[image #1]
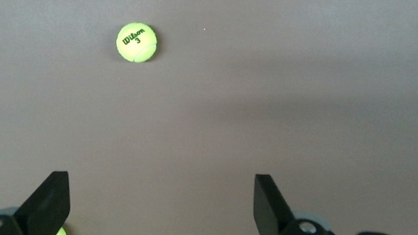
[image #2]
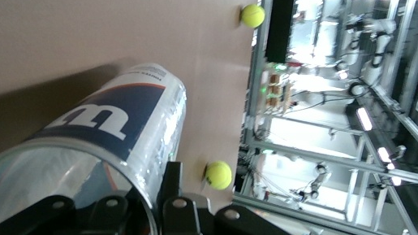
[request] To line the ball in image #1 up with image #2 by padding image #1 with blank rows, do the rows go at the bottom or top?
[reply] top
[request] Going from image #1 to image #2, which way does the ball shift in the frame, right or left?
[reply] right
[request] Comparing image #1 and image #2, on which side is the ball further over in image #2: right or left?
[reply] right
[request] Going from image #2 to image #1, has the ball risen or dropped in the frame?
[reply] risen
